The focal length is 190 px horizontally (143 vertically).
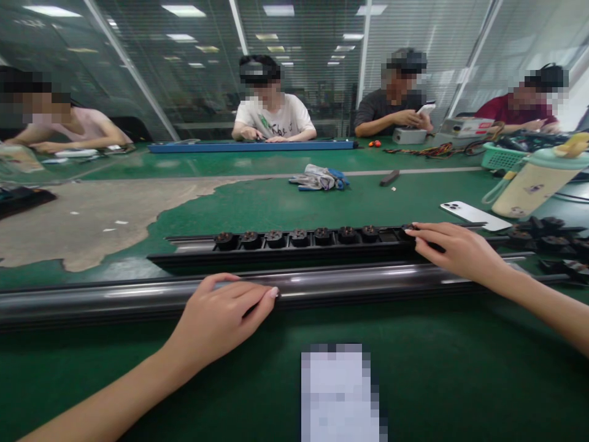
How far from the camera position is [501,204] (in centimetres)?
37.8

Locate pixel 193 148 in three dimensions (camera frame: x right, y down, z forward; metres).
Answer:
(-0.513, -0.506, 1.150)

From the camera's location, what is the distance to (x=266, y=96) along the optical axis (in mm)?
1191

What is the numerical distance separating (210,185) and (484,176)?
99.2 cm

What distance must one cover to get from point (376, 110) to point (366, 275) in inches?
59.66

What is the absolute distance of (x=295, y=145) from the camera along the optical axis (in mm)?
1091

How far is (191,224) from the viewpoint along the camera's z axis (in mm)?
511

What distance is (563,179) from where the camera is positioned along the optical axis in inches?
11.01

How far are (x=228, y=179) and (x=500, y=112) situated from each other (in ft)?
6.37

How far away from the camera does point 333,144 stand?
1044 mm

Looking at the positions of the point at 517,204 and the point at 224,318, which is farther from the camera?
the point at 517,204

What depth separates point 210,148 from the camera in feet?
3.72

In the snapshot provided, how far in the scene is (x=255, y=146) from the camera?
1119 mm

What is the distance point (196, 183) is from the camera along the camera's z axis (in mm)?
773

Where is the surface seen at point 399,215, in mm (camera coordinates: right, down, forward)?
(257, -17, 430)

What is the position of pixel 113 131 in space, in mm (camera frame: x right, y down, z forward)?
(-1075, -719, 1420)

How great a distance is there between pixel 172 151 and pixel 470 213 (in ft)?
4.57

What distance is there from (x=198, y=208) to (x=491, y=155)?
1.03 metres

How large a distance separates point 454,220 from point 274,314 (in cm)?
45.4
